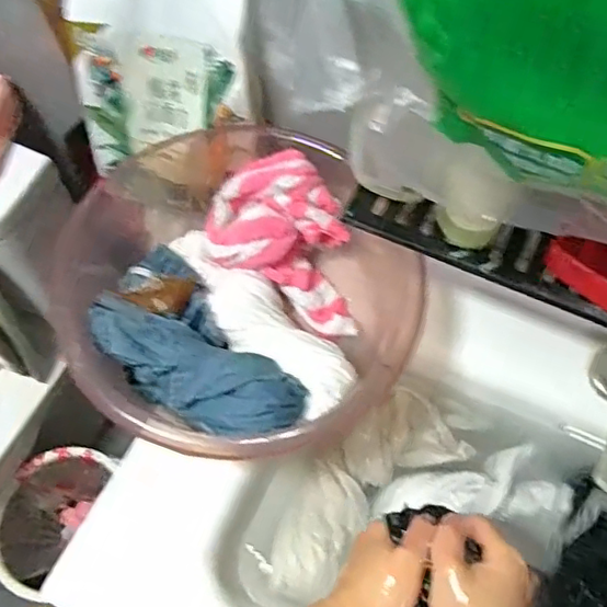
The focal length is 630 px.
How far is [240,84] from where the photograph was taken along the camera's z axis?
62.0 cm

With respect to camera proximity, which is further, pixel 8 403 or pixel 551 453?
pixel 8 403

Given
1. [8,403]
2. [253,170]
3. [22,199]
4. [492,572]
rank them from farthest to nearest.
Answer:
1. [8,403]
2. [22,199]
3. [253,170]
4. [492,572]

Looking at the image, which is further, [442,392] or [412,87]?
[442,392]

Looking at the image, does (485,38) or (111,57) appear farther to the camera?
(111,57)

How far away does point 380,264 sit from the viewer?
662mm

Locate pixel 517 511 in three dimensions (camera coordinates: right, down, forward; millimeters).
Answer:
(219, 212, 646)

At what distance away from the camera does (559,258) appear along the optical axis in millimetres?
536

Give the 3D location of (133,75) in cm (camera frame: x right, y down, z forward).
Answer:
(-17.1, -22.9, 63.5)

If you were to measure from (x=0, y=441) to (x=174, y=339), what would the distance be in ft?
2.065

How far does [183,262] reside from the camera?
0.670m

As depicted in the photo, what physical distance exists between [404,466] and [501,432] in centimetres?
11.2

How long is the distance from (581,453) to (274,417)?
1.067 ft

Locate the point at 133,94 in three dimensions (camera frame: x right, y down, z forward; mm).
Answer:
(-175, -214, 650)

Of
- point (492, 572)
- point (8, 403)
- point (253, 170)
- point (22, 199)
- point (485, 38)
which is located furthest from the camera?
point (8, 403)

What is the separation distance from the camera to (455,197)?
1.770ft

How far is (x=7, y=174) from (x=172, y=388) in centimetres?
45.3

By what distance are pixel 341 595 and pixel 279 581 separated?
0.665 feet

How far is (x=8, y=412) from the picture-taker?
1060mm

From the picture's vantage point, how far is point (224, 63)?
1.938 ft

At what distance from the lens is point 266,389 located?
575 mm

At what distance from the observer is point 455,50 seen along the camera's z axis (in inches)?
11.92

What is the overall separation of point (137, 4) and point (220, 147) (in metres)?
0.155
